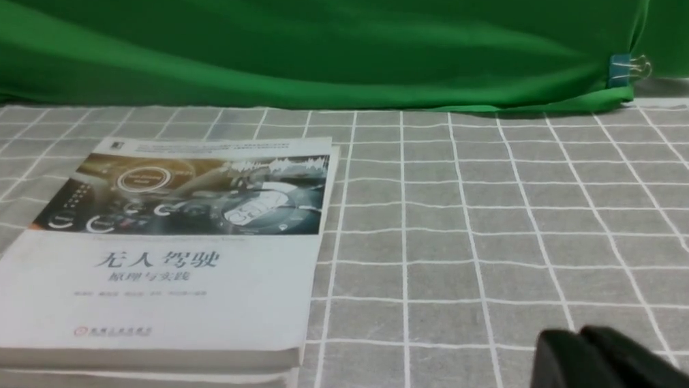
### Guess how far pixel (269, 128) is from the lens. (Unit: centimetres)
It's roughly 62.3 centimetres from the lens.

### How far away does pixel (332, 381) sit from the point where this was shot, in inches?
13.4 inches from the camera.

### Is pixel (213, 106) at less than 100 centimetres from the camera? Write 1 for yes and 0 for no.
1

